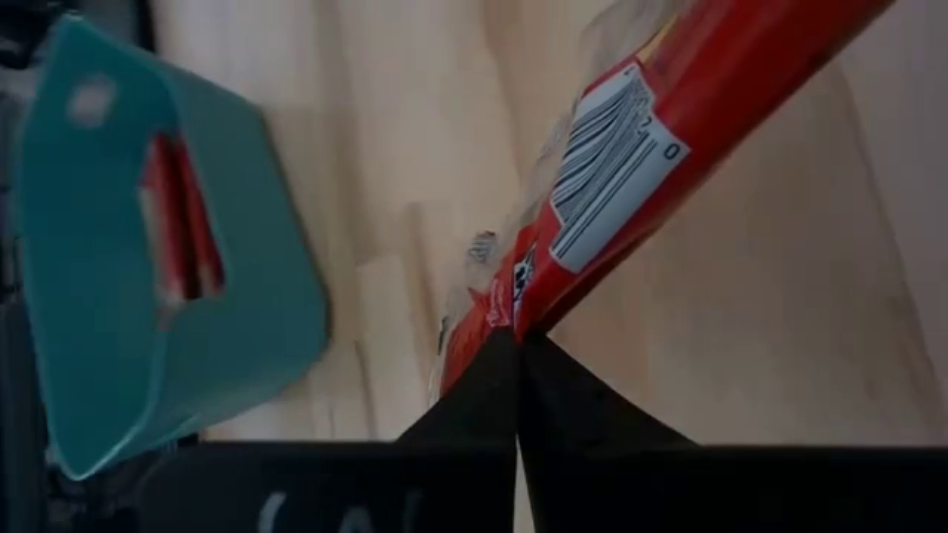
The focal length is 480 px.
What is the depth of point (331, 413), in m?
0.332
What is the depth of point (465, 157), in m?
0.274
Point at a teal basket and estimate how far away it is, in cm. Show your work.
Location: (126, 382)
Edges: (22, 258), (291, 204)
Span in pixels = √((291 − 22)² + (258 − 204)²) = 274 px
Actual span ≈ 20.3 cm
Distance = focal length × actual span / span in pixels = 480 × 20.3 / 274 = 35.6 cm
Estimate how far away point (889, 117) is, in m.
0.169
